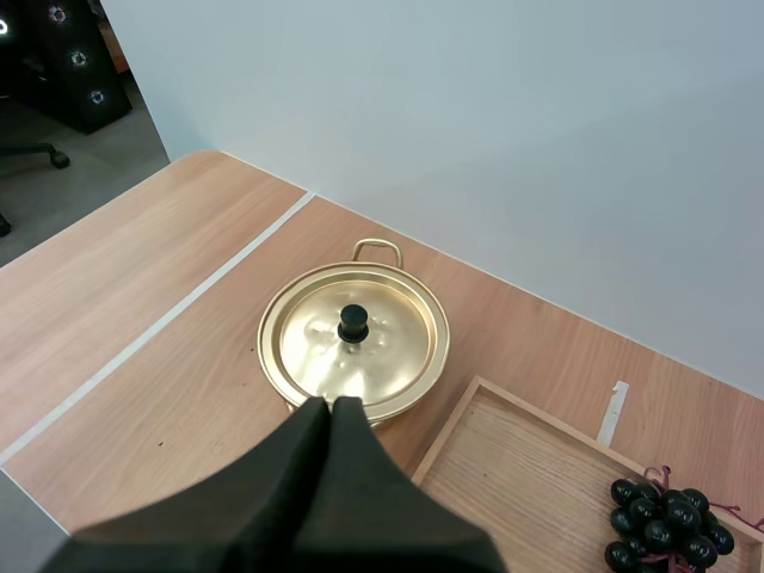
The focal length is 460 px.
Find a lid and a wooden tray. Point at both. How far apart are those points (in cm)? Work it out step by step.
Lid: at (356, 328), depth ≈ 39.5 cm
Wooden tray: at (505, 464), depth ≈ 40.7 cm
Difference across the image ≈ 17.8 cm
Depth difference = 40.7 - 39.5 = 1.2 cm
Straight-line distance = sqrt(difference across the image^2 + depth difference^2) = sqrt(17.8^2 + 1.2^2) = 17.8 cm
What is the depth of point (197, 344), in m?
0.489
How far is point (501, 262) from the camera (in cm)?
54.1
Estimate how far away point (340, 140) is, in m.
0.552
